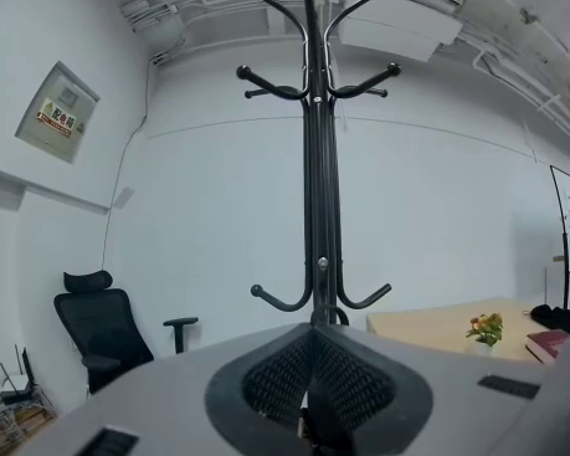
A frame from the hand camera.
### The coat stand located at (317, 165): less than 2 feet from camera? Answer in JSON.
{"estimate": true}

### Is the gap between the camera and the surface at (160, 160) smaller than 8.2 feet? Answer in JSON.
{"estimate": true}

### Judge whether the surface at (393, 152) lies more than 2 feet away from the camera. Answer in JSON.
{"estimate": true}

